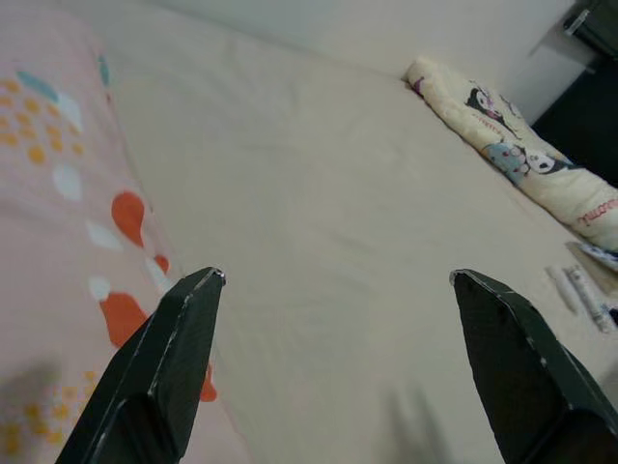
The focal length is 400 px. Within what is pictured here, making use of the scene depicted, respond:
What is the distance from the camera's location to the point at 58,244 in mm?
183

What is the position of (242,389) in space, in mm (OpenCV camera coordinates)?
(-56, 129, 320)

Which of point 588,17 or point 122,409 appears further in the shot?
point 588,17

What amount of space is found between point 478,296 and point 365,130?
0.736m

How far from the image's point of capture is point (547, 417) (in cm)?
7.1

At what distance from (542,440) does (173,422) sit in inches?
2.71

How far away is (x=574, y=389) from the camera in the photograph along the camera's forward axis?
6.9 cm

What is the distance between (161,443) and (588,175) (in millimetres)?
1225

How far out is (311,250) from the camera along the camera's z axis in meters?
0.468

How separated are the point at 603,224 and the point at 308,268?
3.001ft

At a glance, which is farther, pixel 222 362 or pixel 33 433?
pixel 222 362

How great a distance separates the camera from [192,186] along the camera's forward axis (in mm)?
444

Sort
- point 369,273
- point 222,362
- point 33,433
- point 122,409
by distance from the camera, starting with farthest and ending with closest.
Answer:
point 369,273 > point 222,362 > point 33,433 > point 122,409

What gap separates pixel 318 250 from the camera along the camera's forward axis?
0.473 metres

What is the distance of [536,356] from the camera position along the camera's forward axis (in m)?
0.076

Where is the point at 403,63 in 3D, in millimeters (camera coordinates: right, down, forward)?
(260, -472, 1107)

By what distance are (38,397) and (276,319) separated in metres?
0.244

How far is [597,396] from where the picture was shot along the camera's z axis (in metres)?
0.068

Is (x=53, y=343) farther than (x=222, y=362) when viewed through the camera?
No

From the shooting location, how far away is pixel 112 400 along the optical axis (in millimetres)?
67

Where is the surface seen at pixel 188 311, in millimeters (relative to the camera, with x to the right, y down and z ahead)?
(-27, 18, 86)

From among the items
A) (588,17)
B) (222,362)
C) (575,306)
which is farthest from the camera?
(588,17)

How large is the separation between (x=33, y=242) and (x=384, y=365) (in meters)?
0.333
